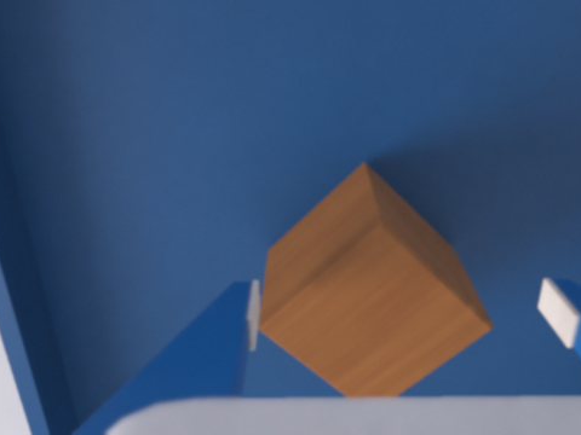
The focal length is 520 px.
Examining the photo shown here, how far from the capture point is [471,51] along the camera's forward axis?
0.155m

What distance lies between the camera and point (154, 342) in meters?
0.205

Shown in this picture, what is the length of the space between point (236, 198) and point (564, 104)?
10.9 cm

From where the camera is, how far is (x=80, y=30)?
156mm

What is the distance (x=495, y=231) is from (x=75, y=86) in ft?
0.477

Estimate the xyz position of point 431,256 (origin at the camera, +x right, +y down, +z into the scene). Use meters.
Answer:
(0.039, 0.011, 0.145)

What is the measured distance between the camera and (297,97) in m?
0.162

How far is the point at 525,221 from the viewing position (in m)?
0.178

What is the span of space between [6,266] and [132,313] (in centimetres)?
4.7

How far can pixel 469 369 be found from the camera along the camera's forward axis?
207 millimetres

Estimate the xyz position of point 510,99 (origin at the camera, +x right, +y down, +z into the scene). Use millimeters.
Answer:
(68, -37, 160)

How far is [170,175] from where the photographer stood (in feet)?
0.573

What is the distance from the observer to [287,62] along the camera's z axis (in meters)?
0.158

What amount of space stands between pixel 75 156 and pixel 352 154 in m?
0.090
